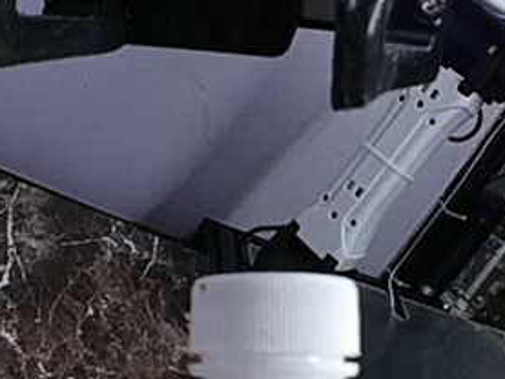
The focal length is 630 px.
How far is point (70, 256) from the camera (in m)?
0.601
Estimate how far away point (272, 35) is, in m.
0.172
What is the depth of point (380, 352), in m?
0.725
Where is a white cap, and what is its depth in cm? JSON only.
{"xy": [305, 314], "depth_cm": 8.2}
